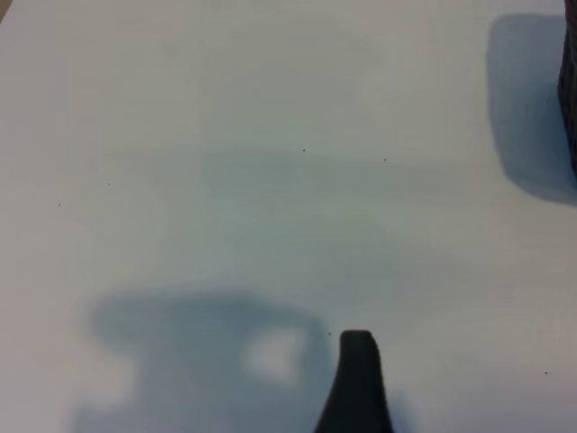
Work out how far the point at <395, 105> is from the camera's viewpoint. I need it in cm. I'd say 32.1 cm.
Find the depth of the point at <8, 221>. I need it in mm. Close to 278 mm.
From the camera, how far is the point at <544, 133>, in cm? The camera is 30.9 cm from the point at <544, 133>.
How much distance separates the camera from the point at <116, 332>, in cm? 24.6 cm from the camera.
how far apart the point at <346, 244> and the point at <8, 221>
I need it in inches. Close to 7.9 in.
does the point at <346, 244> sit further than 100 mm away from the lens Yes.
